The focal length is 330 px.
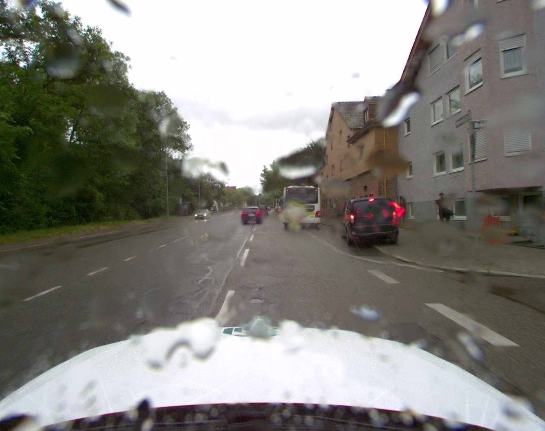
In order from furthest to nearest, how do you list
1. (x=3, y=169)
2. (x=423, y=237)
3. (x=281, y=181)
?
1. (x=281, y=181)
2. (x=3, y=169)
3. (x=423, y=237)

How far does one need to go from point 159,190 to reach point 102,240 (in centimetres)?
2971

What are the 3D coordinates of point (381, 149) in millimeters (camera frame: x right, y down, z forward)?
(7257, -4467, 23051)

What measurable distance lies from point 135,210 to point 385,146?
28858mm

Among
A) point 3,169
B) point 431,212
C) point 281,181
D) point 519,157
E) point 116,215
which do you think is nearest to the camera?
point 519,157

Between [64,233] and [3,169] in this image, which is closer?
[3,169]

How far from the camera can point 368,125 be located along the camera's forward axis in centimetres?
2341

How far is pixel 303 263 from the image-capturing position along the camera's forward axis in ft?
29.0

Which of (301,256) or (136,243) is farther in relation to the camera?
(136,243)

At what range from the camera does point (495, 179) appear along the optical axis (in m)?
12.5

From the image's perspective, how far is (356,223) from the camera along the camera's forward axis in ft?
41.2

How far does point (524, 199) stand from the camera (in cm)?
1302

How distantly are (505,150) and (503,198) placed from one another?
2.24 meters

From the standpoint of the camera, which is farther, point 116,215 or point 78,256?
point 116,215

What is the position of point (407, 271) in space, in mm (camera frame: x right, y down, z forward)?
(3014, 1231, 7878)

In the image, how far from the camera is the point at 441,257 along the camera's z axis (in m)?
9.45

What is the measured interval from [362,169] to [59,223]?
23857mm

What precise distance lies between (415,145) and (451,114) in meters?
4.07

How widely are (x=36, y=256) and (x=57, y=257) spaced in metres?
1.43

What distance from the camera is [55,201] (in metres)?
22.2

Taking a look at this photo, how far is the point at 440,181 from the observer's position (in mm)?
18215

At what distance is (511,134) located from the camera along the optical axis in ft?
40.2

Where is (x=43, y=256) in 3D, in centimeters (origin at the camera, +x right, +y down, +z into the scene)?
(-790, 140, 1087)
